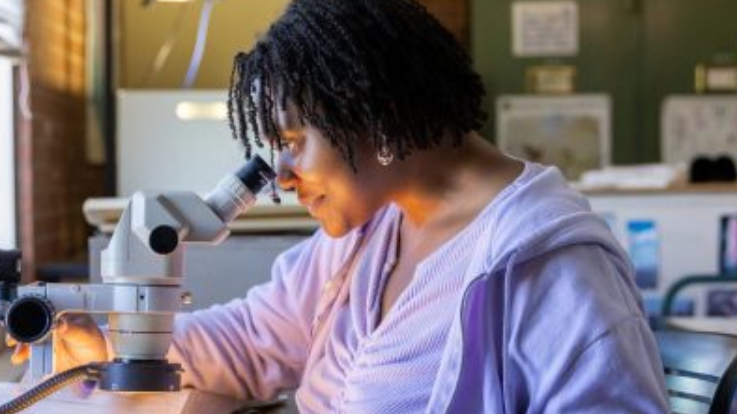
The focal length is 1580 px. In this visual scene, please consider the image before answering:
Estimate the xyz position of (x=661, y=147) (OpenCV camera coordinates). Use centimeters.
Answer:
(134, -27, 730)

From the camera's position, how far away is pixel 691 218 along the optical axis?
4.74 meters

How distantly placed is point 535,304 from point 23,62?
2825 mm

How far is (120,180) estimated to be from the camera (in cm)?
441

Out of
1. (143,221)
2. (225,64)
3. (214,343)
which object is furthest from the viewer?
(225,64)

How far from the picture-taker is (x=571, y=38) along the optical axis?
285 inches

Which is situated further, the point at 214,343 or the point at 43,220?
the point at 43,220

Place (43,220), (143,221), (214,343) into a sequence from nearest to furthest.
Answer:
(143,221)
(214,343)
(43,220)

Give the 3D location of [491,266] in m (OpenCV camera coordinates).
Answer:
(0.11, 0.05, 1.44)

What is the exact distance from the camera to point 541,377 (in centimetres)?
139

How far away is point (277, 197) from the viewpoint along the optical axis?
1.72 m

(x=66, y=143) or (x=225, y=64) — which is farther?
(x=225, y=64)

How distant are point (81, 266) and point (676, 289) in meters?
1.50

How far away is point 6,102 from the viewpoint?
157 inches

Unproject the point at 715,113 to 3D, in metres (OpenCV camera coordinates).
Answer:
(1.59, -0.43, 7.29)

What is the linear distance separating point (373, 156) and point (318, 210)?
83 mm

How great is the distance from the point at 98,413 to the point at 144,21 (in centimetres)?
462

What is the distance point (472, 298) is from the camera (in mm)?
1449

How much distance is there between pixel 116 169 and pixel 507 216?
3155 millimetres

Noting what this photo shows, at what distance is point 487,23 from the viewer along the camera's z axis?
7273 millimetres

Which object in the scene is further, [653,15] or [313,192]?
[653,15]

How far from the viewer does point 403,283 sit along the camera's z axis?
1.67 metres

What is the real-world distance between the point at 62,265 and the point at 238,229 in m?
0.98
